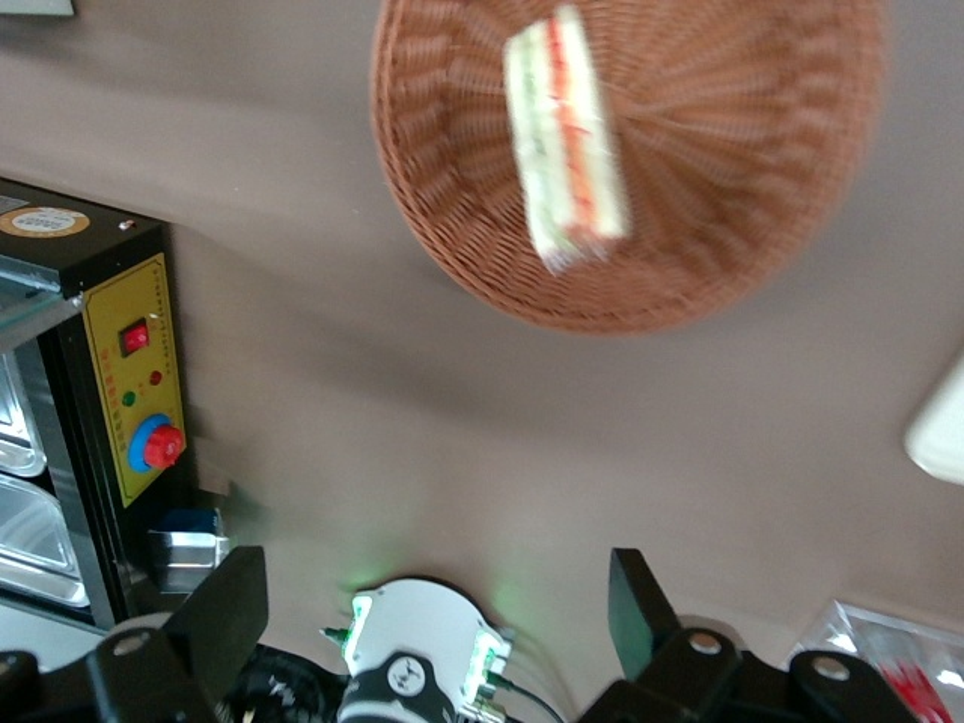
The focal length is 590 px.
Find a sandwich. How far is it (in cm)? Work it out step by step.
Location: (565, 142)
Edges: (513, 151), (607, 128)
Size in pixels = sqrt((607 - 513)^2 + (151 - 128)^2) = 97 px
Real size ≈ 5.4 cm
Depth = focal length * real size / size in pixels = 590 * 5.4 / 97 = 32.8 cm
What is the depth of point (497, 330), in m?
0.502
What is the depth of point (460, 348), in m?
0.519
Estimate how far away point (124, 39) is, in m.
0.437
